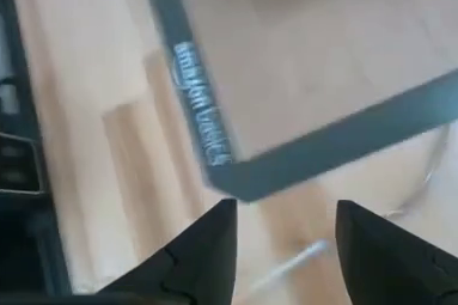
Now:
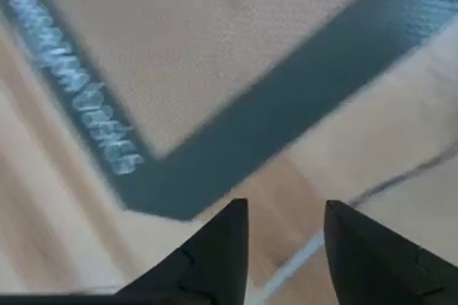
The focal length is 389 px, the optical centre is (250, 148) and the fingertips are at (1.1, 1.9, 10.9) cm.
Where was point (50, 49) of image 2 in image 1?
[191, 79]
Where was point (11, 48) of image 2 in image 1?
[165, 72]
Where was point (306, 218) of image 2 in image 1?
[321, 221]
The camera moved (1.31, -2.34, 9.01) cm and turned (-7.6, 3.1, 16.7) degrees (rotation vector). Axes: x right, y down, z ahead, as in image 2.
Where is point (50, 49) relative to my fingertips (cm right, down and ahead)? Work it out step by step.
Same point in image 1: (191, 79)
Lens distortion: small
With the camera's turn undone = (191, 79) rotated by (7.6, -3.1, -16.7) degrees = (142, 48)
Shift in x = 142 - 50 = 92 px
Pixels from centre = 142 - 250 = -108 px
Depth = (focal length * move right - pixels from centre * move ahead) / shift = (389 * 1.31 - (-108) * 9.01) / 92 = (509.59 - (-973.08)) / 92 = 1482.67 / 92 = 16.1 cm
Right of the camera = (x - centre x) * depth / focal length = (50 - 250) * 16.1 / 389 = -8.3 cm
Down from the camera = (y - centre y) * depth / focal length = (49 - 148) * 16.1 / 389 = -4.1 cm
Offset = (right, down, depth) - fingertips = (-8.3, -4.1, 16.1) - (1.1, 1.9, 10.9) = (-9.4, -6.0, 5.2) cm
Between the fingers? no
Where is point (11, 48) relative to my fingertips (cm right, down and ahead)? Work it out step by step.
Same point in image 1: (165, 72)
Lens distortion: small
With the camera's turn undone = (165, 72) rotated by (7.6, -3.1, -16.7) degrees = (113, 48)
Shift in x = 113 - 11 = 102 px
Pixels from centre = 113 - 250 = -137 px
Depth = (focal length * move right - pixels from centre * move ahead) / shift = (389 * 1.31 - (-137) * 9.01) / 102 = (509.59 - (-1234.37)) / 102 = 1743.96 / 102 = 17.1 cm
Right of the camera = (x - centre x) * depth / focal length = (11 - 250) * 17.1 / 389 = -10.5 cm
Down from the camera = (y - centre y) * depth / focal length = (48 - 148) * 17.1 / 389 = -4.4 cm
Offset = (right, down, depth) - fingertips = (-10.5, -4.4, 17.1) - (1.1, 1.9, 10.9) = (-11.6, -6.3, 6.2) cm
Between the fingers? no
